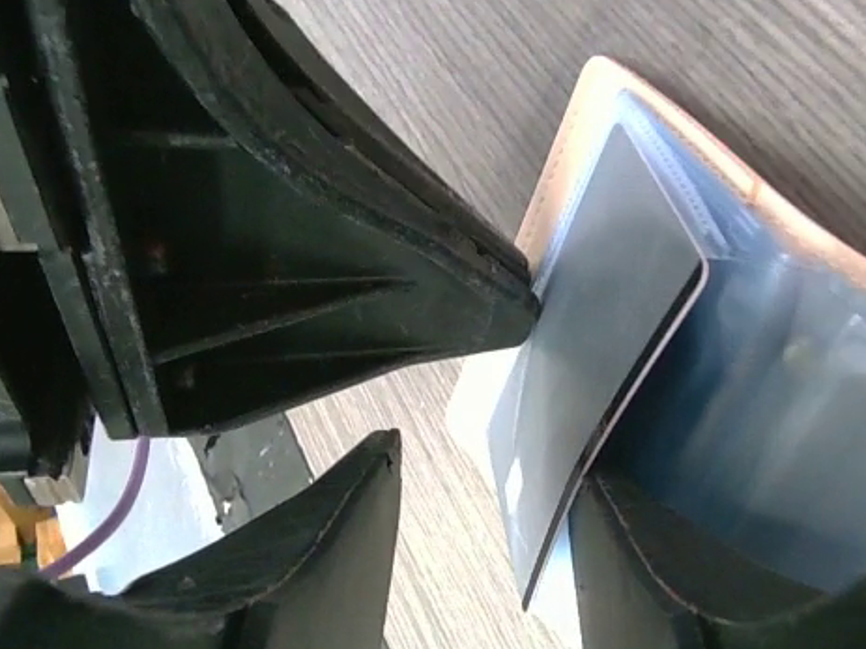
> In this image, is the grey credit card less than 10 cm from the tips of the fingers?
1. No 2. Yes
2
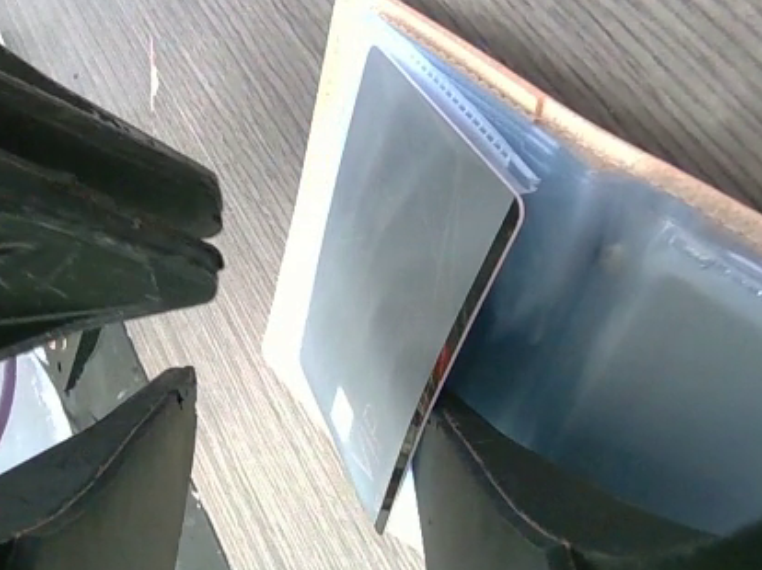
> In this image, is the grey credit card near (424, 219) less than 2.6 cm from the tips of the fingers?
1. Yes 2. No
2
